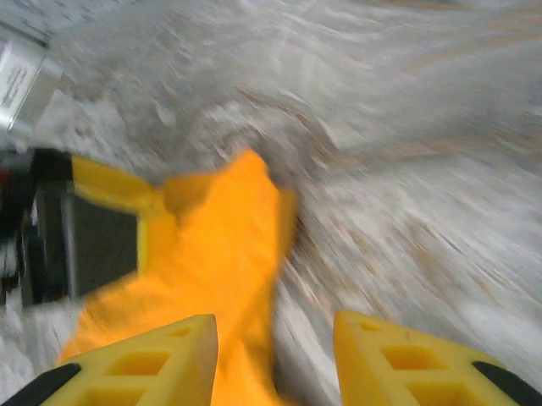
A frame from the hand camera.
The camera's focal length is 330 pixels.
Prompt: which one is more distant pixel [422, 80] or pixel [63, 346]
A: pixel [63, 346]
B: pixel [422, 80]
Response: A: pixel [63, 346]

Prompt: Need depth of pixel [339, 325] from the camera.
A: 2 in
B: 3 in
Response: B: 3 in

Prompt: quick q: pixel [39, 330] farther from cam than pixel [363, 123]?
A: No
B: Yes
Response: B: Yes

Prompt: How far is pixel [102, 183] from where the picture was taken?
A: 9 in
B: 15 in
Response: A: 9 in

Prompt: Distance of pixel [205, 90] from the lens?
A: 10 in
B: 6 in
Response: A: 10 in

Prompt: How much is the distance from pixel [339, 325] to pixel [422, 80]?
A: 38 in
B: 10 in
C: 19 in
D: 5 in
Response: D: 5 in

